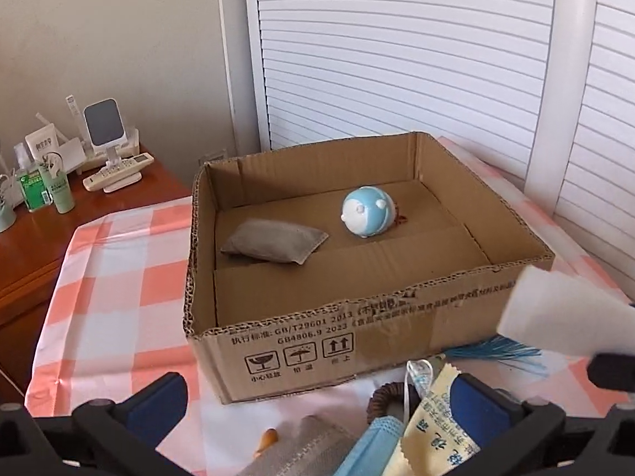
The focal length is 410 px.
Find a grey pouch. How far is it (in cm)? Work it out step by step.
Position in the image: (272, 241)
Edge pixels: (233, 233), (315, 249)
Size in the image = sqrt((315 - 233)^2 + (249 - 233)^2) = 84 px
Actual size ≈ 7.7 cm
Depth = focal length * actual size / size in the image = 410 * 7.7 / 84 = 37.6 cm
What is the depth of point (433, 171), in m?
0.43
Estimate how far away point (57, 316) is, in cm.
34.7
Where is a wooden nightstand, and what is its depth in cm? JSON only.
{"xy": [6, 278], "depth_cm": 48.7}
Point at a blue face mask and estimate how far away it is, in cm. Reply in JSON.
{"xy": [361, 470], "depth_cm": 20.2}
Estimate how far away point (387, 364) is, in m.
0.28
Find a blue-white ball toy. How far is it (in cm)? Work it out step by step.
Position in the image: (367, 208)
Edge pixels: (345, 226), (390, 196)
Size in the image = sqrt((390 - 345)^2 + (226 - 196)^2) = 54 px
Actual size ≈ 4.9 cm
Depth = focal length * actual size / size in the image = 410 * 4.9 / 54 = 37.2 cm
